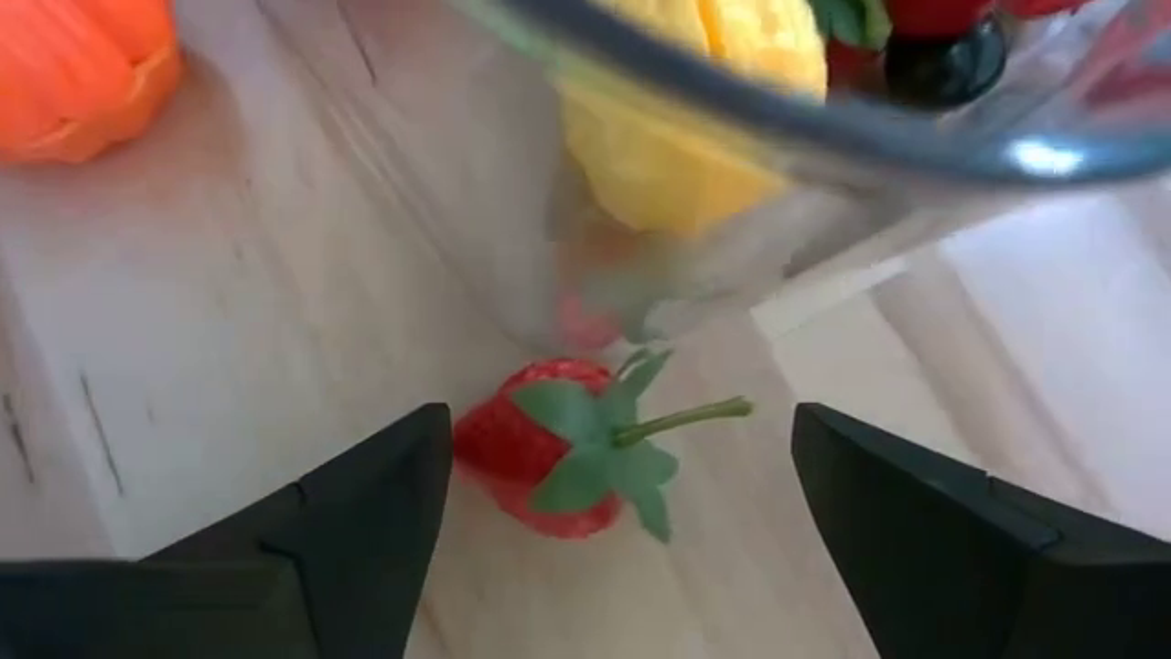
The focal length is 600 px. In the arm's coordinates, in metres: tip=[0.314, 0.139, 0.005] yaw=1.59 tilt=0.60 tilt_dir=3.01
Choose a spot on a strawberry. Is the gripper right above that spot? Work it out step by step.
Strawberry: pixel (546, 451)
Where the gripper would land: (641, 430)
Offset right in the image ≈ -0.018 m
Offset up in the image ≈ -0.005 m
Image right, in the arm's axes = (cos(yaw), sin(yaw)) = (cos(1.59), sin(1.59)) = (-0.019, 1.000)
Image up, in the arm's axes = (-sin(yaw), cos(yaw)) = (-1.000, -0.019)
Move = offset right × image right + offset up × image up = -0.018 × (-0.019, 1.000) + (-0.005) × (-1.000, -0.019) = (0.005, -0.018) m
Target = tip + move = (0.314, 0.139) + (0.005, -0.018) = (0.319, 0.121) m
Length of the move = √(0.005² + (-0.018)²) = 0.019 m
Lined up (within 0.02 m)? 0.019 < 0.02, so yes
